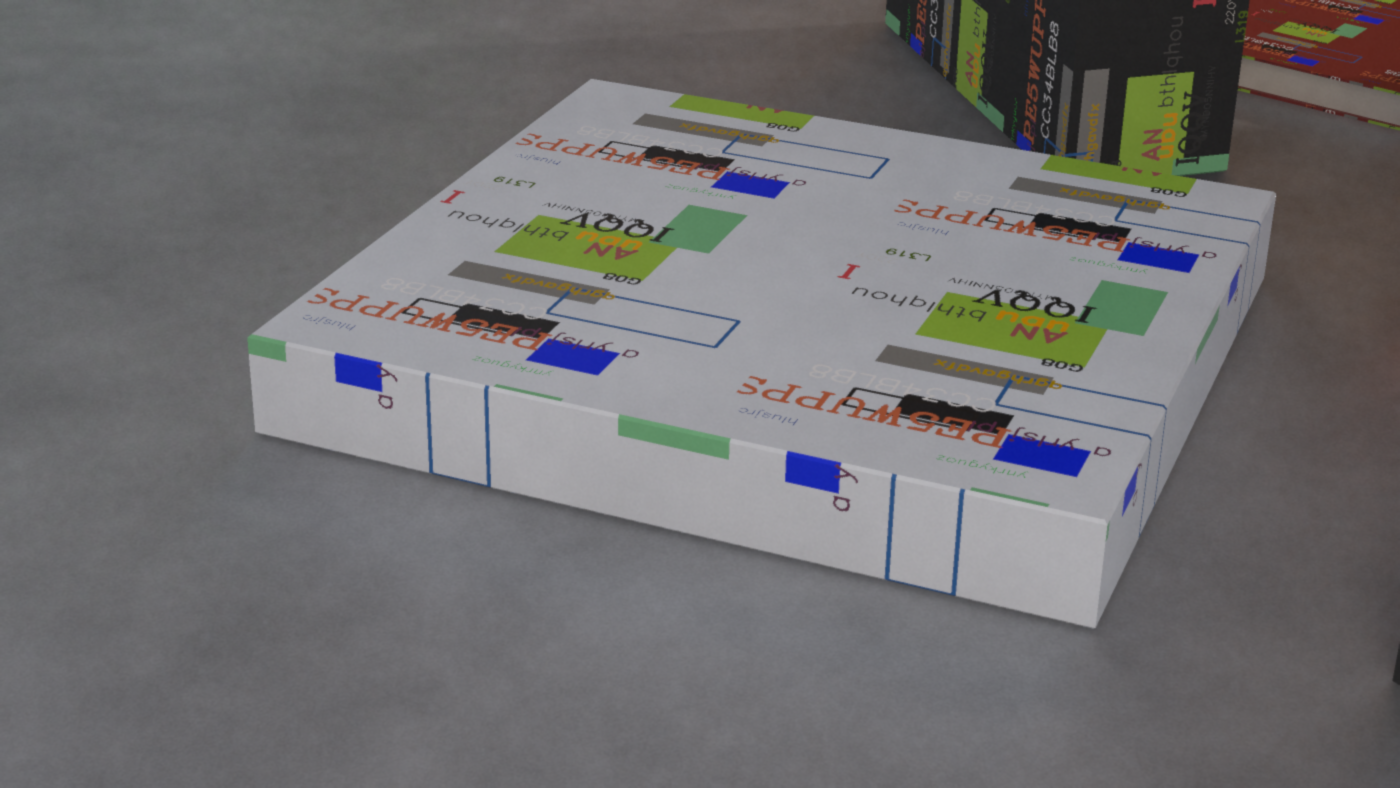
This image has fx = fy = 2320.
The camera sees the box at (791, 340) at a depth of 579 millimetres.
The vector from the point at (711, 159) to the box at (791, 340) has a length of 119 millimetres.
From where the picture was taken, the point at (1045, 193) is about 664 millimetres away.
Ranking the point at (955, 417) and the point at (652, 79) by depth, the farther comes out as the point at (652, 79).
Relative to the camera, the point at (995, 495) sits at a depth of 514 millimetres.
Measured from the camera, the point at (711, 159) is 682 millimetres away.
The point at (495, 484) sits 567 millimetres from the camera.
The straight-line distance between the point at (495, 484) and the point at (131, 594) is 92 millimetres.
